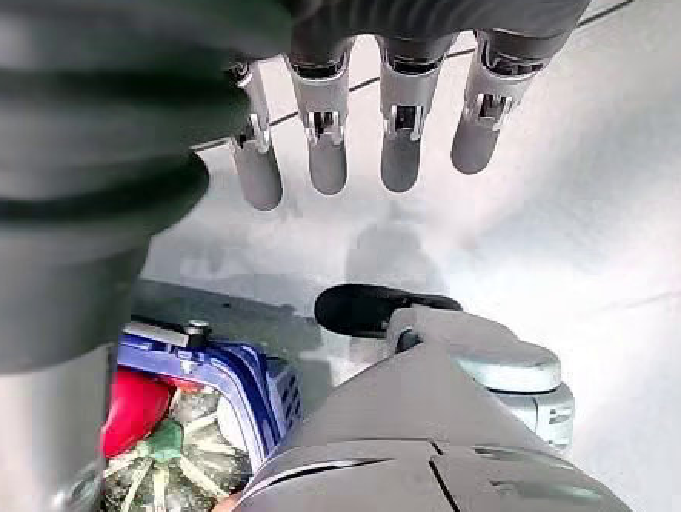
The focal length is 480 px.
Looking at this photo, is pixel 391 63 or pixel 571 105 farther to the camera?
pixel 571 105

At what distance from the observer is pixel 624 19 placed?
0.591 meters

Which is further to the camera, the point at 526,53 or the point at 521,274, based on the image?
the point at 521,274

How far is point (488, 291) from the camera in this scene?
0.622 metres

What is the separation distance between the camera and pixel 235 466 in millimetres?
444

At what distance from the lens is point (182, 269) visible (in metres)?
0.664

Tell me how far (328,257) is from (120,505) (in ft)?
1.180

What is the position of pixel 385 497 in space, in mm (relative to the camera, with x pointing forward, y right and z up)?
(105, 10, -55)

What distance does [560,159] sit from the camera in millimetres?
605

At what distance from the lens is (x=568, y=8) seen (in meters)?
0.103

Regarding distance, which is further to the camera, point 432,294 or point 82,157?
point 432,294

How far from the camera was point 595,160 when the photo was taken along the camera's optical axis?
0.602 m

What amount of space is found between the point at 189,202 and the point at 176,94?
0.016 m

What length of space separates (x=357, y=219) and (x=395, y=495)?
53.6cm

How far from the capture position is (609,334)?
1.989 feet

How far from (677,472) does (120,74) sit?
0.771m

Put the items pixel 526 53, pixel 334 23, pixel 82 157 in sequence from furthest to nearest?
pixel 526 53, pixel 334 23, pixel 82 157

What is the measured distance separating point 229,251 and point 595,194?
473mm

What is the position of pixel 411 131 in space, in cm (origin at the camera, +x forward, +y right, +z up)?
(17.8, 2.6, 4.5)

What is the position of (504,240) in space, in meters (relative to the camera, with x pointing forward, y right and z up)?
(0.616, 0.211, 0.019)

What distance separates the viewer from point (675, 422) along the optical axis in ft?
1.952

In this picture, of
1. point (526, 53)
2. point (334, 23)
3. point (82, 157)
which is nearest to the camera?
point (82, 157)
